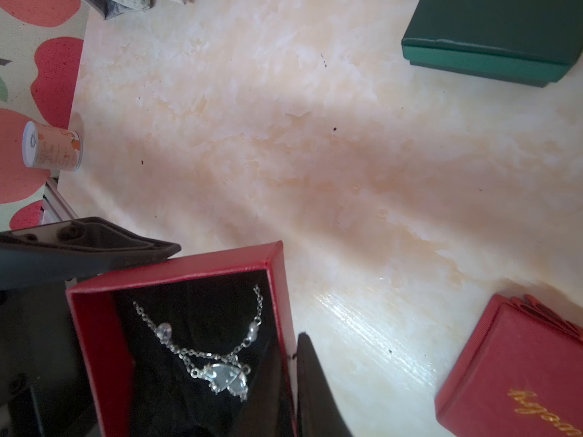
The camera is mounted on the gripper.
Pixel (x=43, y=37) has a depth from the camera of 436 millimeters.
Between pixel (x=188, y=152) and pixel (x=495, y=268), the distance is 314 millimeters.
The distance from the camera to pixel (x=481, y=407) is 150 millimeters.
The distance between the camera and pixel (x=495, y=268) comes out to 162 millimeters.
